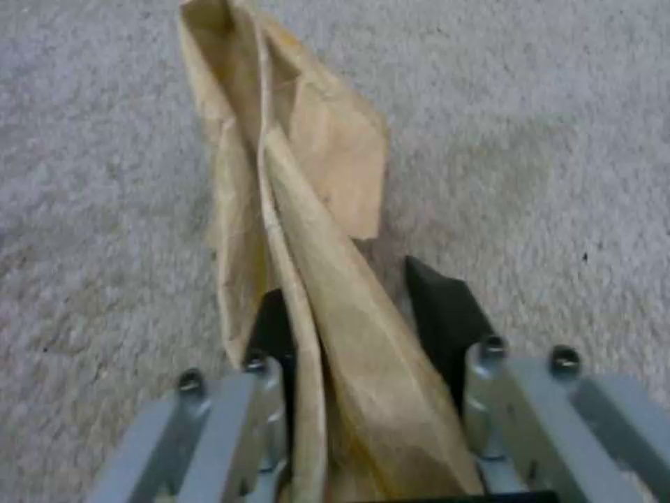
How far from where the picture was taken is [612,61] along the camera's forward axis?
16.4 centimetres

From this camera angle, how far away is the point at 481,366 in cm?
8.1

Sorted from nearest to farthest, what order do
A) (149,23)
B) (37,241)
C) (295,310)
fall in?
(295,310), (37,241), (149,23)

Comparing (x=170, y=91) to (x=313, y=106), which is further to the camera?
(x=170, y=91)

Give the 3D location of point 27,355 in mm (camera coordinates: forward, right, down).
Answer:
(119, -107, 28)

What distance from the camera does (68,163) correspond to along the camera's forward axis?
15.1cm

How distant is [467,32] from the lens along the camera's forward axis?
0.175 metres

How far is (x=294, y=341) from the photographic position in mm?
97

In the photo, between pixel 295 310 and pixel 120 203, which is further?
pixel 120 203

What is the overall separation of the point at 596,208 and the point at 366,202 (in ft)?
0.315

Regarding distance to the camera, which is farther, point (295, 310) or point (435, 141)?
point (435, 141)

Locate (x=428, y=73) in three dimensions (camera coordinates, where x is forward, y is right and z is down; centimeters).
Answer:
(16.5, 4.5, -6.3)

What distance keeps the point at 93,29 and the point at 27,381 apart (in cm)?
14.3

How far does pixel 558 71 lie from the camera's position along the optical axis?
0.163 meters

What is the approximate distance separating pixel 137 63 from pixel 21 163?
0.061 m

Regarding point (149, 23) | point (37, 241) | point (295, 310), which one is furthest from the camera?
point (149, 23)

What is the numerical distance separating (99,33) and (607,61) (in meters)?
0.259

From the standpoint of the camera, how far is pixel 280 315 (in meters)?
0.102

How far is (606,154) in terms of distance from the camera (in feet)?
0.474

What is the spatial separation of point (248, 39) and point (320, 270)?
0.250 ft

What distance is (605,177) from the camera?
0.141 m

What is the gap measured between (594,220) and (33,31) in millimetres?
282

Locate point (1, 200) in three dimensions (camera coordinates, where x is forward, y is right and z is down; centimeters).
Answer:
(14.4, -14.1, -1.5)
